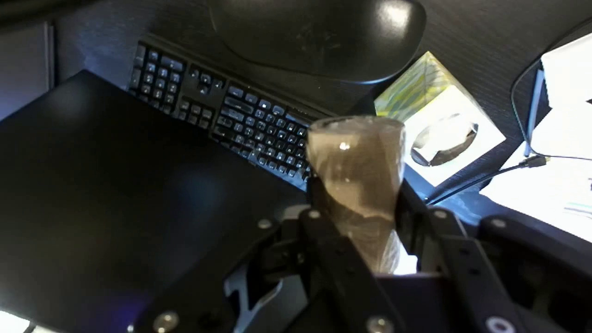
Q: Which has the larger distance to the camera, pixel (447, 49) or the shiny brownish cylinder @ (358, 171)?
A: pixel (447, 49)
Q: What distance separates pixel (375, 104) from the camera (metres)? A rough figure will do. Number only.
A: 0.54
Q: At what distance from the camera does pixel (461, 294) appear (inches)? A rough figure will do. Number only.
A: 3
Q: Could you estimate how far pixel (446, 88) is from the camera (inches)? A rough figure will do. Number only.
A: 16
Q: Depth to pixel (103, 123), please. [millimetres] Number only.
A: 423
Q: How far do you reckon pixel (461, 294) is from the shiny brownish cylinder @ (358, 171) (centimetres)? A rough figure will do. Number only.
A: 8
